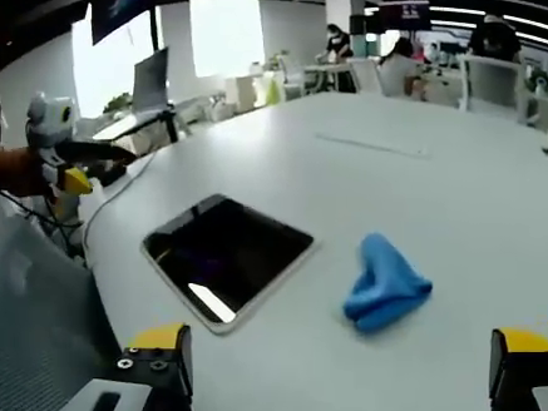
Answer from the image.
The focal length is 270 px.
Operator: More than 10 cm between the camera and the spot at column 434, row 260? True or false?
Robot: true
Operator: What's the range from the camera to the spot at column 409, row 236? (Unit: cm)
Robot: It's roughly 28.8 cm from the lens.
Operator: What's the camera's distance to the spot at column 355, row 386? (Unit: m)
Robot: That's 0.160 m.
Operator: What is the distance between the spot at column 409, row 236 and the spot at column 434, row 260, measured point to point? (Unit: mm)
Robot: That's roughly 48 mm.
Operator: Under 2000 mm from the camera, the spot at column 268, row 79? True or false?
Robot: false
